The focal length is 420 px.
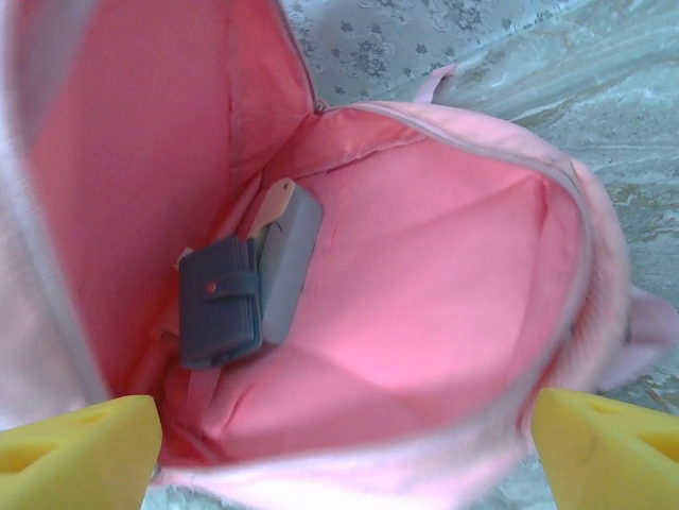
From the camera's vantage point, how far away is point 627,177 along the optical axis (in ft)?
0.90

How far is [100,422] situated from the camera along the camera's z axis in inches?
3.03

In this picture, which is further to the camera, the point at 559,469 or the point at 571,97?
the point at 571,97

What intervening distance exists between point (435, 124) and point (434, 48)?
0.875 feet

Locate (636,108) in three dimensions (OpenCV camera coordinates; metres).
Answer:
(0.210, -0.105, 0.292)

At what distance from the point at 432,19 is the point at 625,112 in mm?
226

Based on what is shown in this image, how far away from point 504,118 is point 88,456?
0.38m

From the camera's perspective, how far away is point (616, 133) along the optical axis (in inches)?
11.52

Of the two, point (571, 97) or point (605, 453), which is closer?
point (605, 453)

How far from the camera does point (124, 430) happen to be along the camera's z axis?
0.08 m

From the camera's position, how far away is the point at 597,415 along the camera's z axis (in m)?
0.08

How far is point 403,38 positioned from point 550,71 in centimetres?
17.0

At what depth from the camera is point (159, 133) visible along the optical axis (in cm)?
25.1

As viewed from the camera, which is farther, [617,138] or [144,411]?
[617,138]

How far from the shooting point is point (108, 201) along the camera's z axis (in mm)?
225

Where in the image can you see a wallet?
[220, 303]

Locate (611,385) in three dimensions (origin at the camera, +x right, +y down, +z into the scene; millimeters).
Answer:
(143, 68, 216)

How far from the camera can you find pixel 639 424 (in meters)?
0.07
